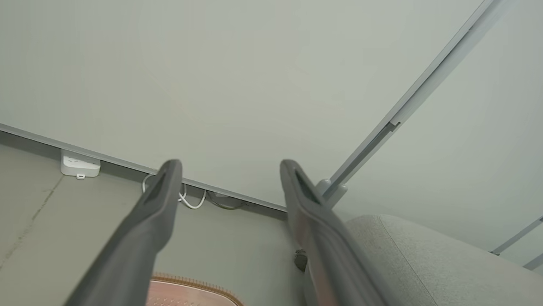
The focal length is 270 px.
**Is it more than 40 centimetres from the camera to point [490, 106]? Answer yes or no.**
yes

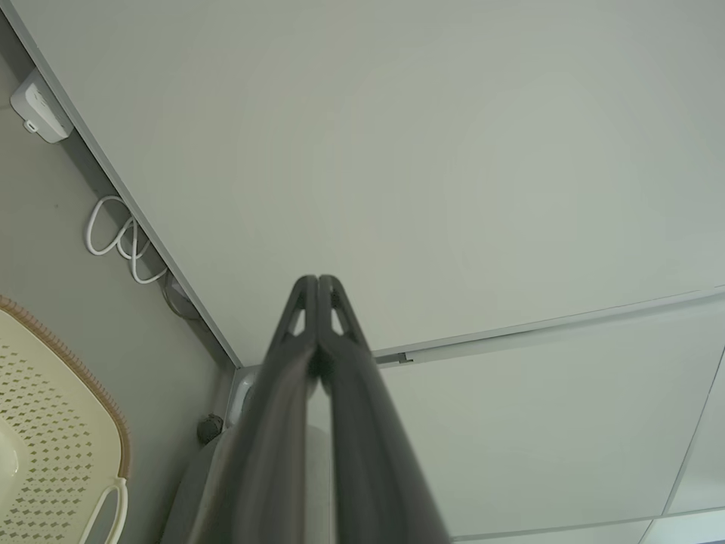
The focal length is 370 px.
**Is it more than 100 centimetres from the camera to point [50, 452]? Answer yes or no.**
no

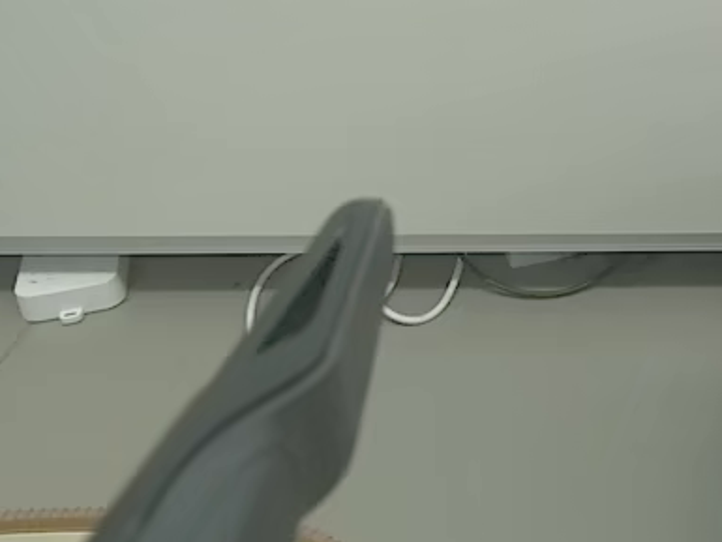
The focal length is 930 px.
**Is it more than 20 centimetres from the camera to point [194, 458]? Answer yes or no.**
no

